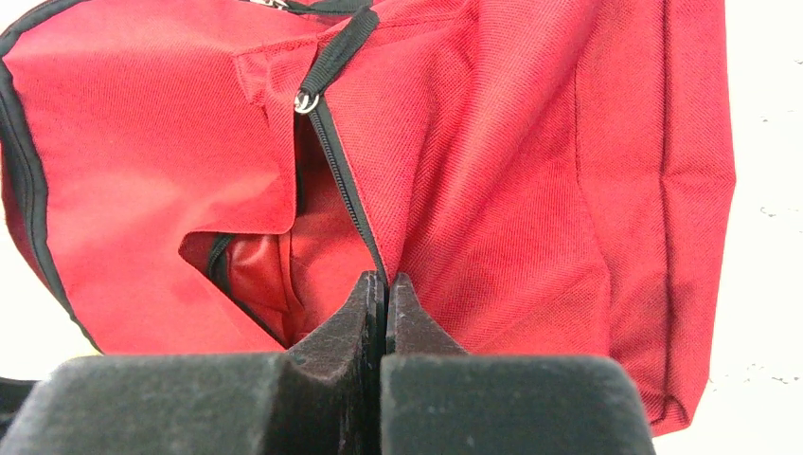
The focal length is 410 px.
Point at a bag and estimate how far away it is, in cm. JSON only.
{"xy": [508, 127], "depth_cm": 17.6}
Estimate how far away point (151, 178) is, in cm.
27.3
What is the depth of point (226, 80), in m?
0.22
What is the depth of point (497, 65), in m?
0.18
